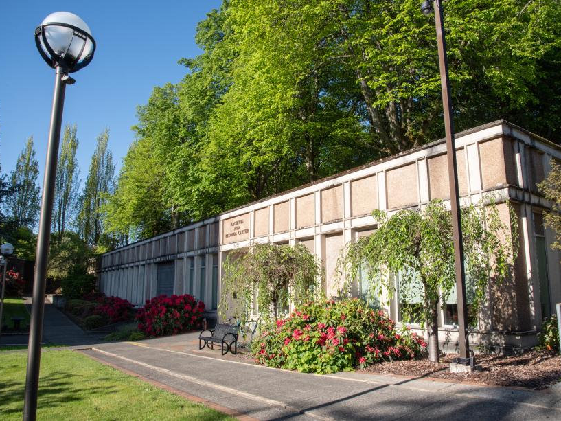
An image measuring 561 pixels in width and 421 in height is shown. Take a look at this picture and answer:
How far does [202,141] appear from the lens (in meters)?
27.4

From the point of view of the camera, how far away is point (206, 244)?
22.0 metres

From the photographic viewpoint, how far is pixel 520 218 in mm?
9541

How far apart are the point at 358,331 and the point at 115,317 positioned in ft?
65.6

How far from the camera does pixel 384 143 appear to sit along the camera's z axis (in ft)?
65.8

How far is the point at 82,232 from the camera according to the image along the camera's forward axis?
5754 centimetres

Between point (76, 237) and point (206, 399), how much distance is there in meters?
46.7

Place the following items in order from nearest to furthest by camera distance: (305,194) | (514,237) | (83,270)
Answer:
(514,237), (305,194), (83,270)

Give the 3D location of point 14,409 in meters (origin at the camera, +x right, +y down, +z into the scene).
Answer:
(-3.95, 2.95, 6.38)

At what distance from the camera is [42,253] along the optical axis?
3.76 m

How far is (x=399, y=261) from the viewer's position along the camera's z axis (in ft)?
27.8

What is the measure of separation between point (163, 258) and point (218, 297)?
339 inches

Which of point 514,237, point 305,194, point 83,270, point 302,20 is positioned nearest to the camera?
point 514,237

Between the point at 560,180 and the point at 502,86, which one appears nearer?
the point at 560,180

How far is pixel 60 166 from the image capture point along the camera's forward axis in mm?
58569

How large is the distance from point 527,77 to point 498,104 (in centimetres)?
580

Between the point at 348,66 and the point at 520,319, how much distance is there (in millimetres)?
15485

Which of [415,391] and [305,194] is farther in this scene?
[305,194]

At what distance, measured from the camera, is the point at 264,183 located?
27.9 meters

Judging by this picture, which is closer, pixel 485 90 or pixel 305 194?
pixel 305 194

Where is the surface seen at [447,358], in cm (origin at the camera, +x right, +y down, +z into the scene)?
(365, 323, 924)

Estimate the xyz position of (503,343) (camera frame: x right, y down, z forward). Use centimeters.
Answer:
(473, 282, 892)

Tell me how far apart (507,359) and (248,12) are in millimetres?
18888
